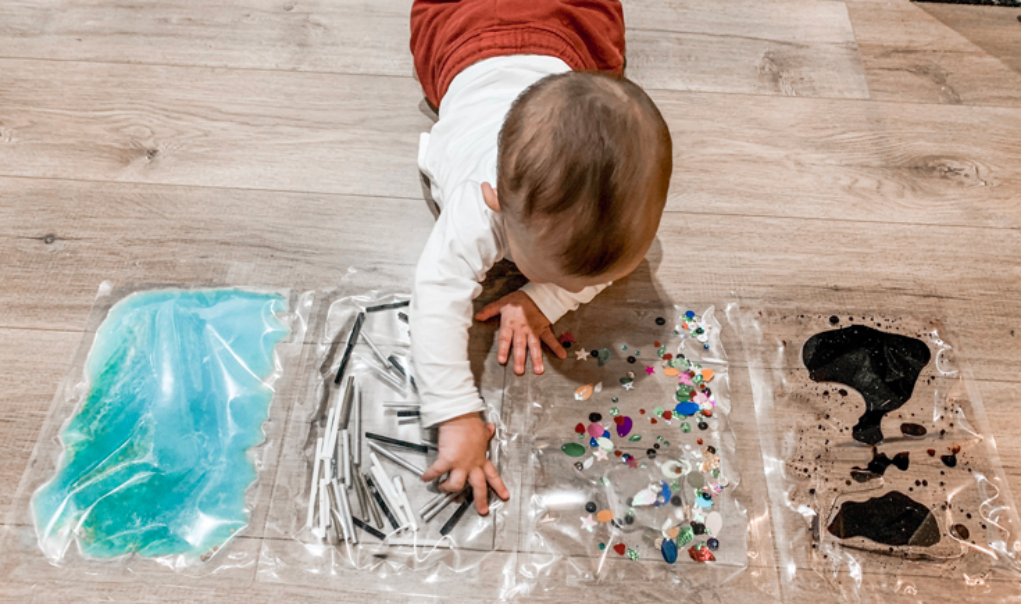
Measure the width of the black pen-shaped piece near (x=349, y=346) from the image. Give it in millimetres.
8
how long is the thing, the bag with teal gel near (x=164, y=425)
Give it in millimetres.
253
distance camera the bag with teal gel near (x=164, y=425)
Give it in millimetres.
693
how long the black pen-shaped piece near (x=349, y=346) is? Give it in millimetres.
66
